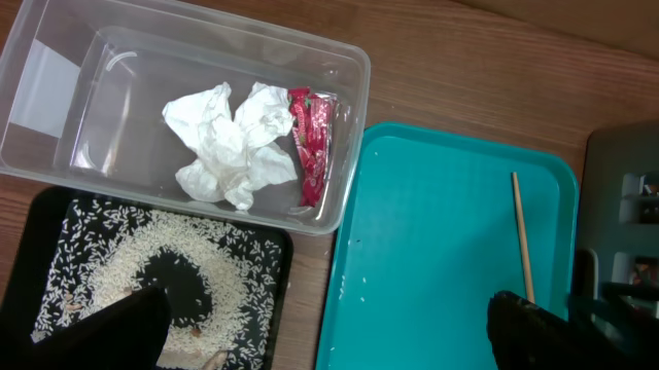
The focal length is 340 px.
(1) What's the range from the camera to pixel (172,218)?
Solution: 383 mm
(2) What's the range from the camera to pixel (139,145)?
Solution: 385 mm
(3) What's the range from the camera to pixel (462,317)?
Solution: 411 mm
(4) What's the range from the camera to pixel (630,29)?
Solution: 445 mm
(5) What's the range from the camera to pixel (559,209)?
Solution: 439 mm
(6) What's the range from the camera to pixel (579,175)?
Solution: 452 mm
